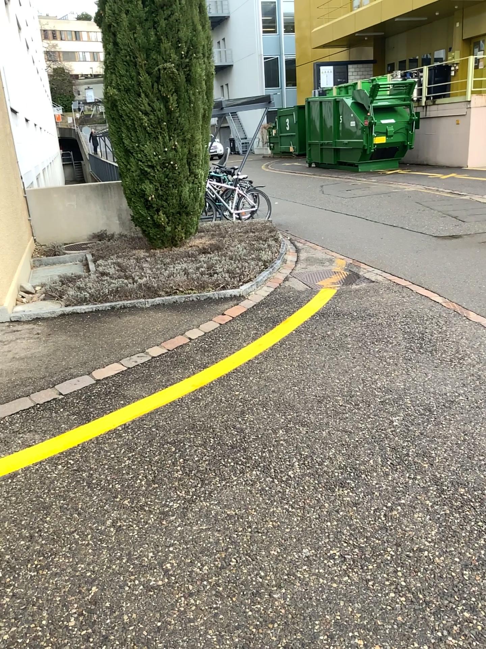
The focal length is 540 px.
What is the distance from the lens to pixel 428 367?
3578 mm

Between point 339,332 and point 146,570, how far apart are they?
2.63 metres

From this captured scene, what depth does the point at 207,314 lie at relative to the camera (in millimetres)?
4621

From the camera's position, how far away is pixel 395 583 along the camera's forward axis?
1893 millimetres

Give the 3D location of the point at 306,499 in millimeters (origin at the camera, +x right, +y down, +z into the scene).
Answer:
(279, 789, 2336)

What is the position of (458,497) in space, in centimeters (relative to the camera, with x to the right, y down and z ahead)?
(93, 77, 231)

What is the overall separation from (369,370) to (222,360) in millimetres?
1002

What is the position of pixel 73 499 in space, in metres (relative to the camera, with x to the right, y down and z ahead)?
(-0.74, 0.80, 2.37)

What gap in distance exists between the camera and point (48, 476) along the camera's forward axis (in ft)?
8.34

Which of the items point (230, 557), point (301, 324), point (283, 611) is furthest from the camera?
point (301, 324)

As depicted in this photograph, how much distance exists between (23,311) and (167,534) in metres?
3.18

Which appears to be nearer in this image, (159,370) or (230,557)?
(230,557)

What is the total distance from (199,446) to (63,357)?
1.55 metres

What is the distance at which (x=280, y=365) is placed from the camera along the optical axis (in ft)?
12.1

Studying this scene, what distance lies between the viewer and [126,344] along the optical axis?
405cm

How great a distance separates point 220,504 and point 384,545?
2.28 feet

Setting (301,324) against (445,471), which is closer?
(445,471)

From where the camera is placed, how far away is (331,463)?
258 cm

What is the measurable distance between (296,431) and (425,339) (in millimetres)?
1659

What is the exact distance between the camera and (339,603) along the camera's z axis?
1823mm

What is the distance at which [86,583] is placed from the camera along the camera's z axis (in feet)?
6.33

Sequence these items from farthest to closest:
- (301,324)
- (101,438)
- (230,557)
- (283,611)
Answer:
(301,324)
(101,438)
(230,557)
(283,611)
